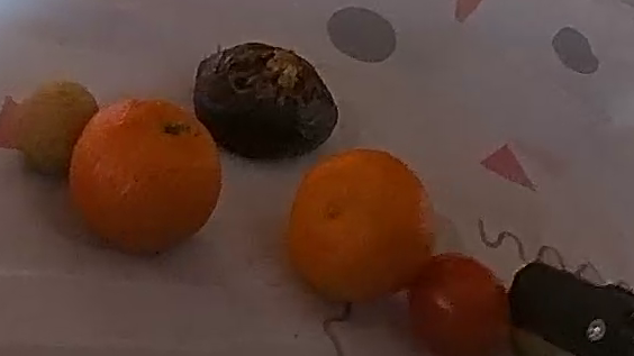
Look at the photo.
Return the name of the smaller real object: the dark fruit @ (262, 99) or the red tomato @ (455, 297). the red tomato
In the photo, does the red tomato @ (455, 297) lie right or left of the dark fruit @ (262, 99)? right
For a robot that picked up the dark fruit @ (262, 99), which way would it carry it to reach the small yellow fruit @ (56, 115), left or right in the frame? left
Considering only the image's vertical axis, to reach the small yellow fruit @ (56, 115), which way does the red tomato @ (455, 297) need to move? up
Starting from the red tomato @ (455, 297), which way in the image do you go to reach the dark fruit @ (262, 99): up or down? up
